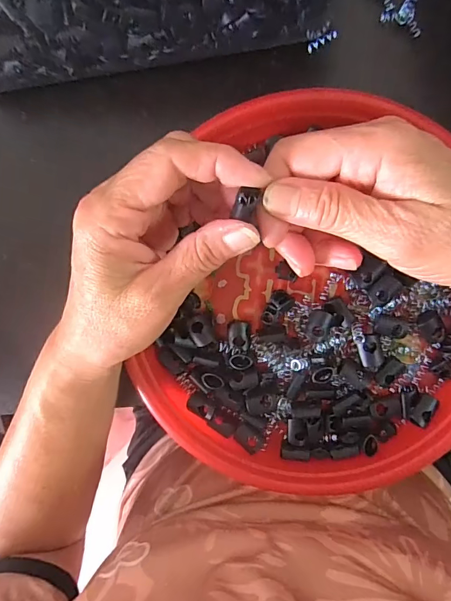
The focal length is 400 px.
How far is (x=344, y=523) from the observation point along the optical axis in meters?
0.260

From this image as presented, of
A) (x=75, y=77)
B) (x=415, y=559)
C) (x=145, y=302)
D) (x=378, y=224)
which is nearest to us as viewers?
(x=378, y=224)

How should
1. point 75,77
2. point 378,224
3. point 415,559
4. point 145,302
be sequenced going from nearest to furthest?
point 378,224
point 145,302
point 415,559
point 75,77

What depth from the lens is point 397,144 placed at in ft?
0.489

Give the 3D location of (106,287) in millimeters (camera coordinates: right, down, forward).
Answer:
(-53, -5, 181)

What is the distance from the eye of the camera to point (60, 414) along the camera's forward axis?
0.770 feet

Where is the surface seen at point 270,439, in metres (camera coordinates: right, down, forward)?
(0.031, 0.095, 0.268)

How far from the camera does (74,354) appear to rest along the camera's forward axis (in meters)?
0.206

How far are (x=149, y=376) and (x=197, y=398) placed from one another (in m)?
0.035

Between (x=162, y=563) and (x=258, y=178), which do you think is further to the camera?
(x=162, y=563)

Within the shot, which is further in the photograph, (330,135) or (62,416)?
(62,416)

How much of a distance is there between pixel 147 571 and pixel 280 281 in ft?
0.635

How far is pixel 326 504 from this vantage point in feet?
0.896

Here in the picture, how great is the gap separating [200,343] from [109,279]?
96 millimetres

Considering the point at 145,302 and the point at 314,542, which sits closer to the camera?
the point at 145,302

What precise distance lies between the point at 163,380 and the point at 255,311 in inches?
3.03

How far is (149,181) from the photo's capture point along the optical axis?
16.7cm

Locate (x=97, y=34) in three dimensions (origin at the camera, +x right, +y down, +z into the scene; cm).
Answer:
(-6.8, -14.1, 21.7)

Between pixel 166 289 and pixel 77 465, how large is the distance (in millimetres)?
165

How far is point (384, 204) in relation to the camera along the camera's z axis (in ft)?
0.503

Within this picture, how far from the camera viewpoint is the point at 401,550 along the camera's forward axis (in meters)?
0.230

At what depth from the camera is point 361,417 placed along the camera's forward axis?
9.91 inches

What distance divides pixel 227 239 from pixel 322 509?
205 mm
